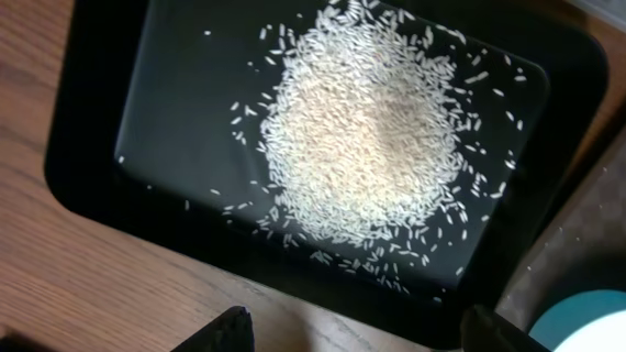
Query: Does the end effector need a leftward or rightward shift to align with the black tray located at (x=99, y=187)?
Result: Pretty sure it's left.
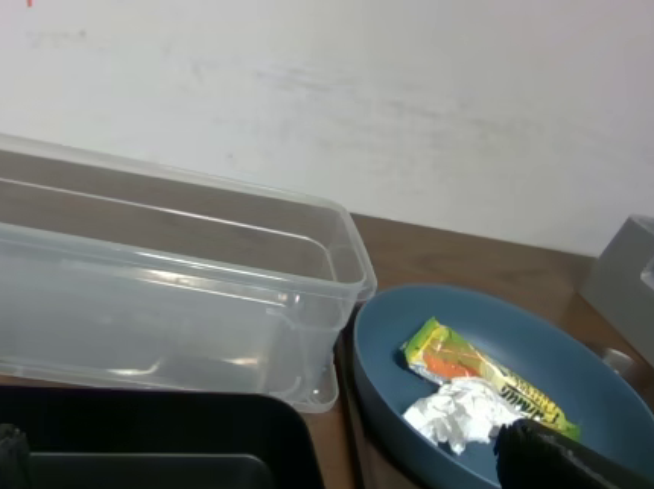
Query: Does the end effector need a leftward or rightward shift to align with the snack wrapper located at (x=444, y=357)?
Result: Pretty sure it's right.
